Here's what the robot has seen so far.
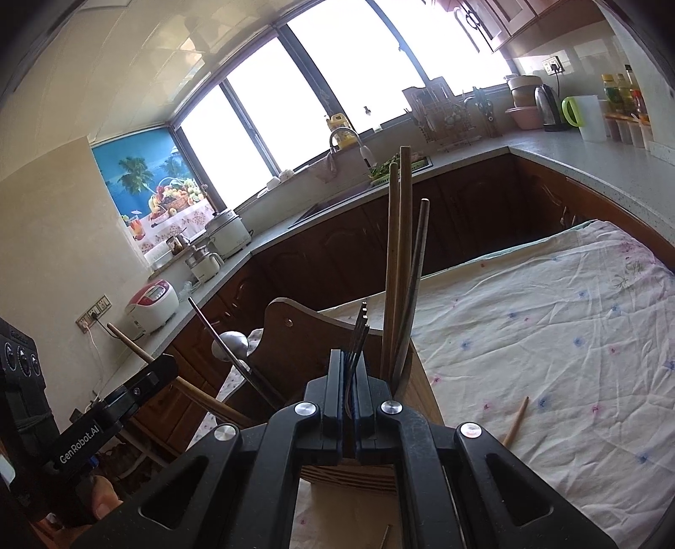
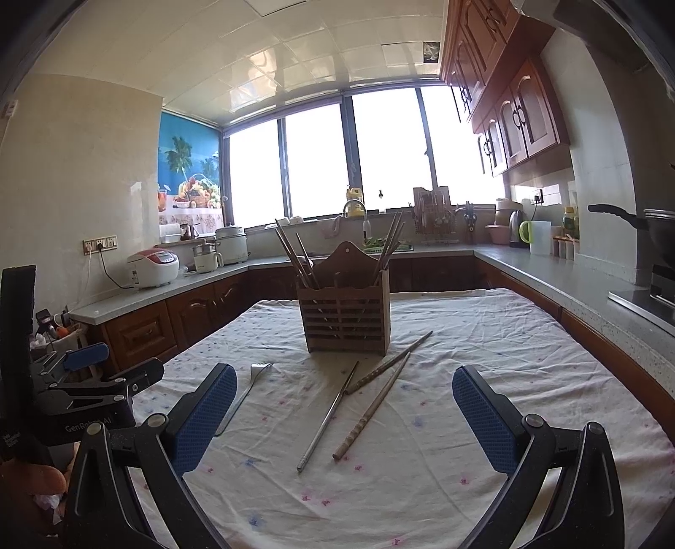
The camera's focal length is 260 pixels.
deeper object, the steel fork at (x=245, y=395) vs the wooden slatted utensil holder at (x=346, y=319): the wooden slatted utensil holder
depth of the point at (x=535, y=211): 1323 mm
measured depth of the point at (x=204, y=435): 74 mm
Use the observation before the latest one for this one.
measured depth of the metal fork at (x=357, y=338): 111 mm
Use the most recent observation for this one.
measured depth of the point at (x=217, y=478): 179 mm
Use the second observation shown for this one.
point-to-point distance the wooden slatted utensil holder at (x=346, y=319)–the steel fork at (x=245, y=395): 199 mm
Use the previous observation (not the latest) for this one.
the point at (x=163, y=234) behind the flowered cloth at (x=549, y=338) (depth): 1360 mm
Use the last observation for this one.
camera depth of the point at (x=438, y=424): 239 mm
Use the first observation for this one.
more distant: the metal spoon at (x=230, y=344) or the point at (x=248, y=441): the metal spoon at (x=230, y=344)
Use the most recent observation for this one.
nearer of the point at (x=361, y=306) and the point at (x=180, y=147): the point at (x=361, y=306)
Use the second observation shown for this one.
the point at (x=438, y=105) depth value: 1729 mm
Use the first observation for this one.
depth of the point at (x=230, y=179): 1996 mm
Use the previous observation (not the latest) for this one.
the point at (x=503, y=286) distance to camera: 312 mm
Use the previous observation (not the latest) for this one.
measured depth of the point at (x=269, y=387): 202 mm
